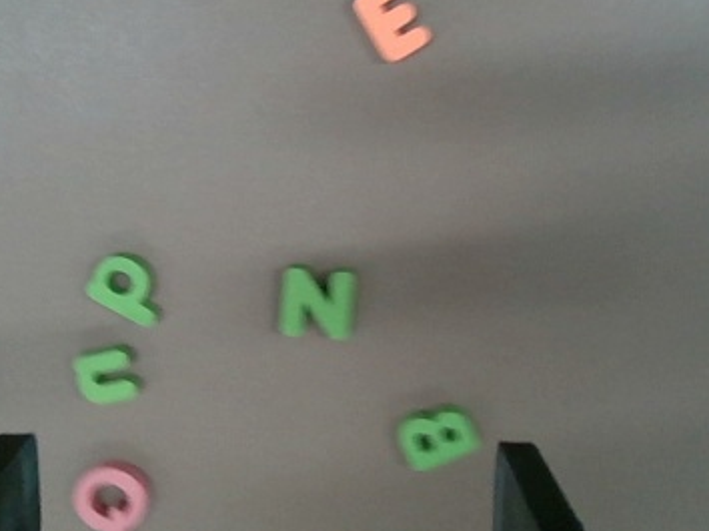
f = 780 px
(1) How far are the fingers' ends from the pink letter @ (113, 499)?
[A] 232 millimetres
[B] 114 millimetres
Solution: [A]
